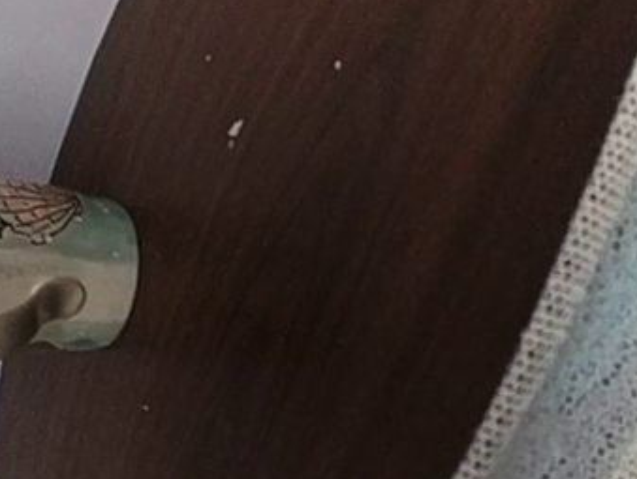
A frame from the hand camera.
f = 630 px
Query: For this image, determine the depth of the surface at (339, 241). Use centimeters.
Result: 20.2 cm
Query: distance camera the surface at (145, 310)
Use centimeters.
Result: 27.9 cm
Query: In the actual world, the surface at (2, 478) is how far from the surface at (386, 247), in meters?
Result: 0.372 m
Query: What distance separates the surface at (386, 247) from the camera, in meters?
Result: 0.189 m
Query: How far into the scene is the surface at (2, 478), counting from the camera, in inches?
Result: 15.9 in
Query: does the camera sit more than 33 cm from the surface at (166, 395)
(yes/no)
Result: No
